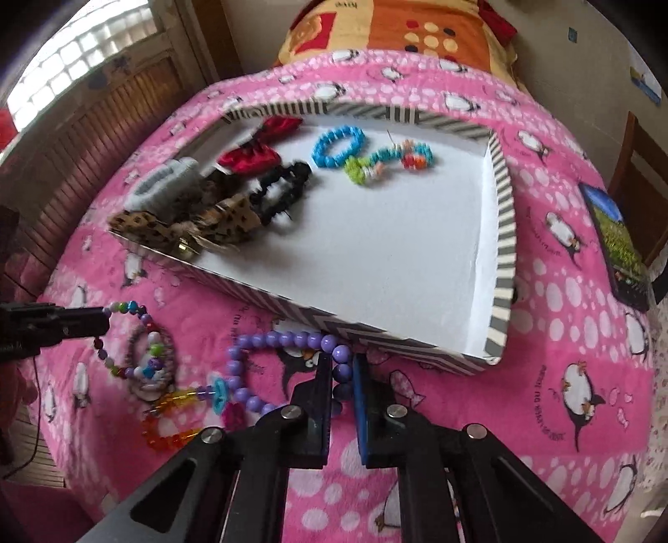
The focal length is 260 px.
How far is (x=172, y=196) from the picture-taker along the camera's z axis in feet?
0.616

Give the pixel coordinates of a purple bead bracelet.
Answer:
[267,341]

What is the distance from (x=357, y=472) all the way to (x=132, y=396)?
170 millimetres

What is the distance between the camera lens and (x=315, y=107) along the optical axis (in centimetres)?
23.4

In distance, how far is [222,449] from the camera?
0.204 ft

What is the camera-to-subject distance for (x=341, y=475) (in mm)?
111

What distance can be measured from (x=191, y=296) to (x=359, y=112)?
0.801 ft

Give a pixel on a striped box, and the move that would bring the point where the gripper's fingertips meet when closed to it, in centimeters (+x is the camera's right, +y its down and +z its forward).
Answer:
[505, 233], offset (10.2, -7.5, 0.0)

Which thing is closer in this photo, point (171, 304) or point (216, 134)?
point (171, 304)

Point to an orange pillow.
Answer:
(397, 29)

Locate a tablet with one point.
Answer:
(614,242)

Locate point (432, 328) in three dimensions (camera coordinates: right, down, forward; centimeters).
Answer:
(5.5, 1.8, 14.0)

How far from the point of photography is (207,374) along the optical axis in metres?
0.145

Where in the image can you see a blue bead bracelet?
[340,146]

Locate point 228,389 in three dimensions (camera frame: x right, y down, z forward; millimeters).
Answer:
(-64, 54, 135)

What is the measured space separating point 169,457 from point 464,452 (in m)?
0.171

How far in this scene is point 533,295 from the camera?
0.140 m

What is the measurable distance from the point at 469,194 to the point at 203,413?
0.256 metres

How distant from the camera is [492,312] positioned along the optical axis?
4.61 inches

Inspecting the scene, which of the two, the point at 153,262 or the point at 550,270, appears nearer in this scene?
the point at 550,270

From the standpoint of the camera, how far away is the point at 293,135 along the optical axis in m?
0.253
